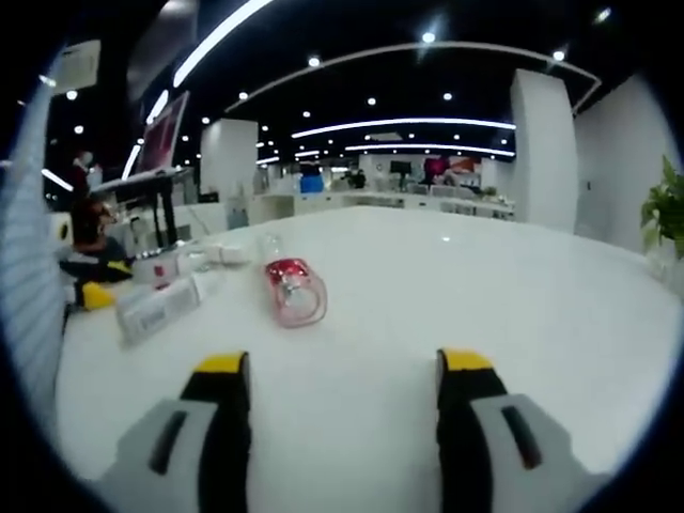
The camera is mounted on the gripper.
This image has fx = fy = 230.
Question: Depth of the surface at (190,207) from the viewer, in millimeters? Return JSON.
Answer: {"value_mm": 1662}

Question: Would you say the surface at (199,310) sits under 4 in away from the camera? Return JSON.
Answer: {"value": false}

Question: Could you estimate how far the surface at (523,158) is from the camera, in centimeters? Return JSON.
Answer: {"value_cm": 184.0}

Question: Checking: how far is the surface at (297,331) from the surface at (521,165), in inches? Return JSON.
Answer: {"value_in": 121.4}

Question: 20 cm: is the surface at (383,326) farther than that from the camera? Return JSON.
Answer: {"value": false}

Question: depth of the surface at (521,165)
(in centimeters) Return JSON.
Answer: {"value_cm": 193.5}

